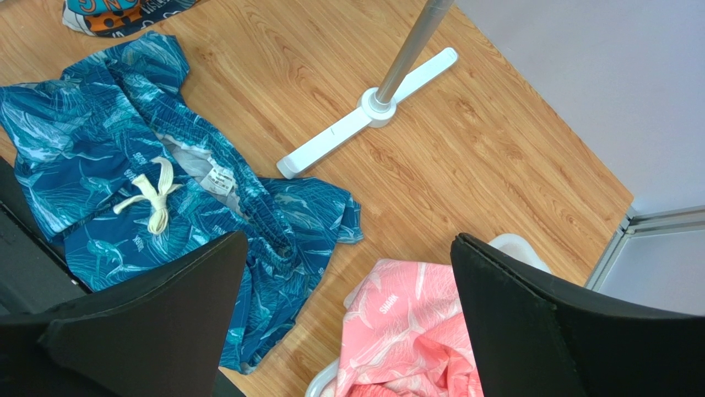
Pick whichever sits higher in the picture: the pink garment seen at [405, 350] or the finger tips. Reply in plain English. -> In the picture, the finger tips appear higher than the pink garment seen at [405, 350].
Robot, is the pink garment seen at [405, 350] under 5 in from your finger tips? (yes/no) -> no
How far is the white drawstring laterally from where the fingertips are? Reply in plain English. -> To line the gripper up with the white drawstring, it needs to move 8.1 in to the left.
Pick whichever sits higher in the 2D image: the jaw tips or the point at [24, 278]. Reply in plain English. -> In the 2D image, the jaw tips appear higher than the point at [24, 278].
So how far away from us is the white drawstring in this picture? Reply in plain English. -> In this image, the depth of the white drawstring is roughly 15.9 in.
